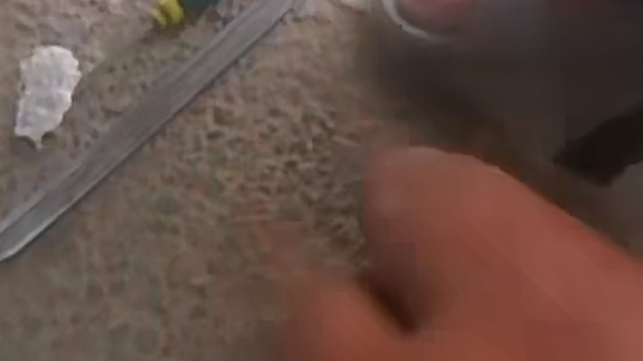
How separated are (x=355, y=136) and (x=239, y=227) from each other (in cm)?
9.1

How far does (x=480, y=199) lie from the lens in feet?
0.391

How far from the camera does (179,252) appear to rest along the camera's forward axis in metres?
0.523

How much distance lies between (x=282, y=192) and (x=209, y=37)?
10.9cm

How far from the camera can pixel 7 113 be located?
0.526m

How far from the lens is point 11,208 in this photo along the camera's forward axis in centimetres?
51.2

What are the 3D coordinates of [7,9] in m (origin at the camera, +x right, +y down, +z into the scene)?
(-0.197, -0.107, 0.539)

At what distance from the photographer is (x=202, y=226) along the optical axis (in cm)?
53.0

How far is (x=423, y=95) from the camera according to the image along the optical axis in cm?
57.0

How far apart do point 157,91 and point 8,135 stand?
95 millimetres

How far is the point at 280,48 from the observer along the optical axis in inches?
22.19

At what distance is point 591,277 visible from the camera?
10.1cm

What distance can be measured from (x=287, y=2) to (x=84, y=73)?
0.448 ft

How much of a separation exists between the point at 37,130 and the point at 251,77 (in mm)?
136

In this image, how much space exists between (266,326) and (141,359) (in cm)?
7.3

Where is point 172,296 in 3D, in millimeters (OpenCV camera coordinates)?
(-86, 67, 517)

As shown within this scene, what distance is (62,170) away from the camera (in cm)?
52.0

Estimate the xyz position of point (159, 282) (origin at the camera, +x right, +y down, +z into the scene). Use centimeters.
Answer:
(-9.4, 5.9, 51.7)
